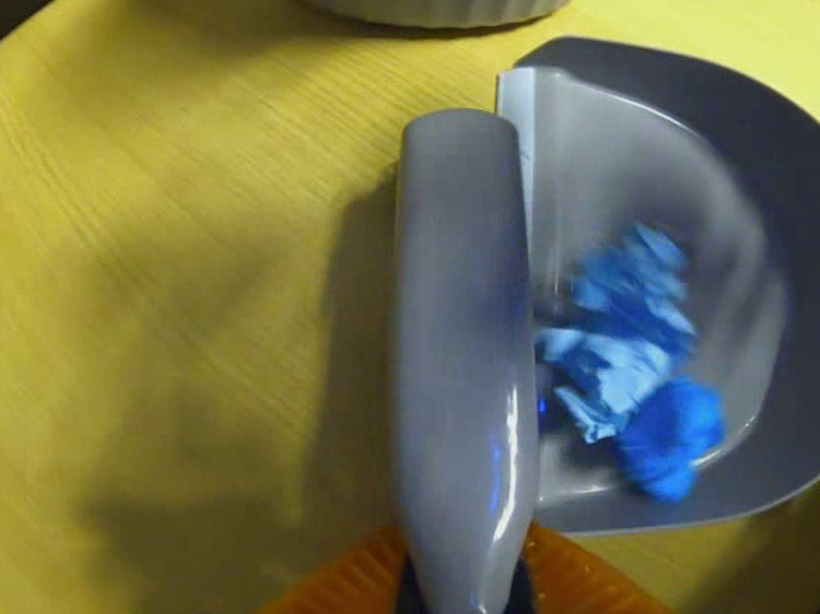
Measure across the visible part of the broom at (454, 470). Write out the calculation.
Actual size ≈ 3.2 cm
Edges: (394, 473), (533, 468)
Size in the image = √((533 - 394)² + (473 - 468)²) = 139 px
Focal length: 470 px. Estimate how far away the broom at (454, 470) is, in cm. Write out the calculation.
Depth = focal length × actual size / size in the image = 470 × 3.2 / 139 = 10.8 cm
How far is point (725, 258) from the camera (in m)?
0.17
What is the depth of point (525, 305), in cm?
11.3
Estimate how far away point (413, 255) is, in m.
0.11
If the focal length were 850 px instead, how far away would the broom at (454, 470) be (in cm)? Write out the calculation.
Depth = focal length × actual size / size in the image = 850 × 3.2 / 139 = 19.6 cm
